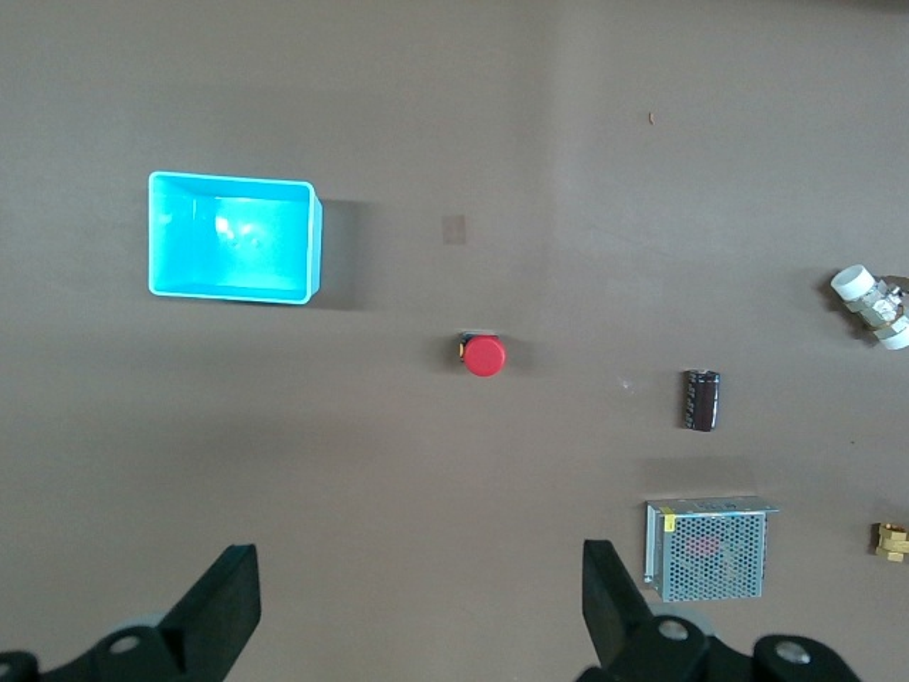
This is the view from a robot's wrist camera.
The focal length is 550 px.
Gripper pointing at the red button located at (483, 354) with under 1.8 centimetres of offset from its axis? No
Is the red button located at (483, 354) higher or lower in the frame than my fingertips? Higher
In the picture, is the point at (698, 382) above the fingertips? Yes
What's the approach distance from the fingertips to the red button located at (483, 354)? 35.0 centimetres
